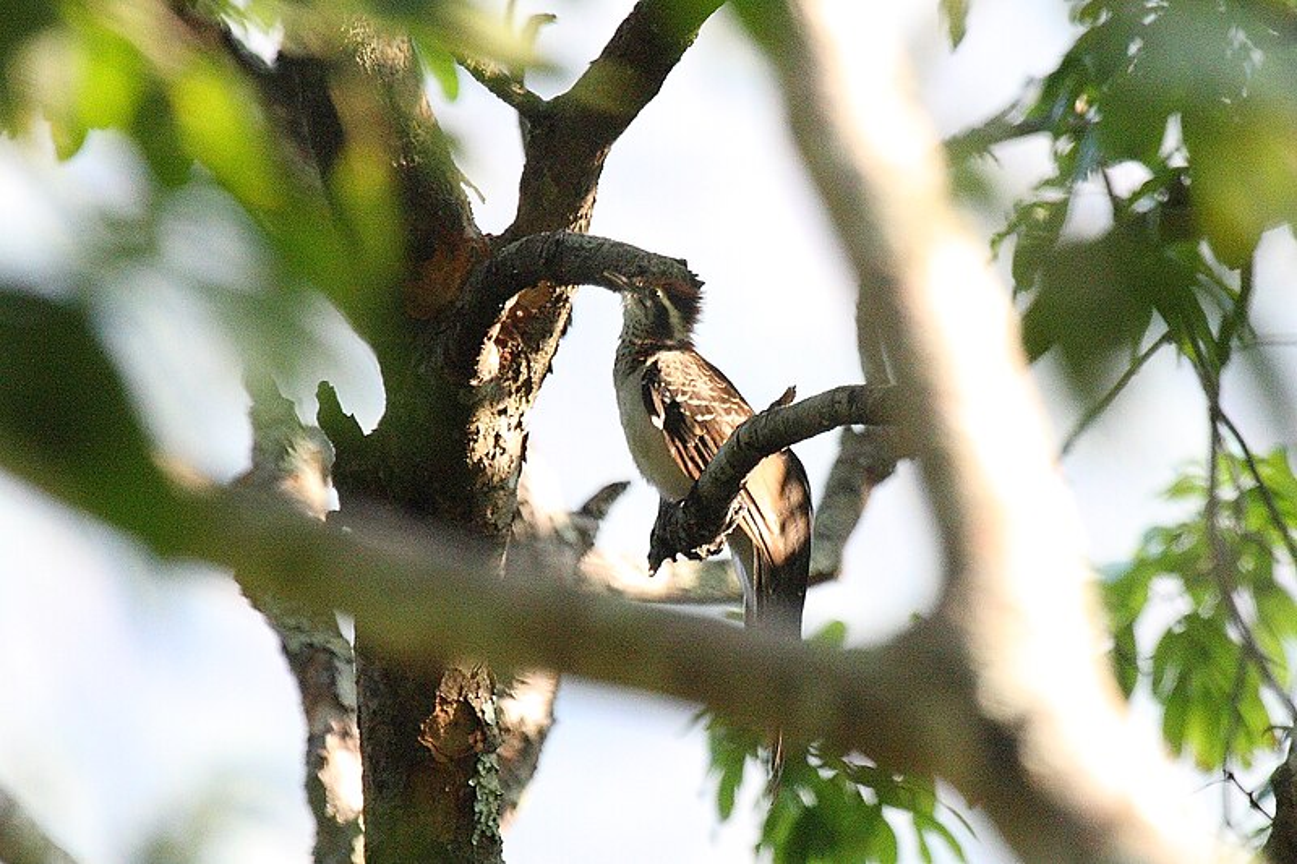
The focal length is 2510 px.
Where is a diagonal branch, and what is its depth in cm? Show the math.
Position in the image: (542, 269)
Edges: (448, 325), (681, 260)
Size in pixels = √((681 - 448)² + (325 - 260)²) = 242 px
Physical size ≈ 10.4 cm
Distance from the camera = focal length × physical size / size in pixels = 2510 × 10.4 / 242 = 107.9 cm
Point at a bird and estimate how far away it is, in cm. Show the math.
Position in the image: (694, 435)
Edges: (616, 274), (777, 785)
Size in pixels = √((777 - 616)² + (785 - 274)²) = 536 px
Physical size ≈ 32.1 cm
Distance from the camera = focal length × physical size / size in pixels = 2510 × 32.1 / 536 = 150.3 cm
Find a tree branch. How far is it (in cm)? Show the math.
Position in the image: (746, 456)
Edges: (649, 543), (892, 388)
Size in pixels = √((892 - 649)² + (543 - 388)²) = 288 px
Physical size ≈ 12.7 cm
Distance from the camera = focal length × physical size / size in pixels = 2510 × 12.7 / 288 = 110.7 cm
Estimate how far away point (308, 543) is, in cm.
61.9
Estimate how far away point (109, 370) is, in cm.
60.4
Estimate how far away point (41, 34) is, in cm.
62.1
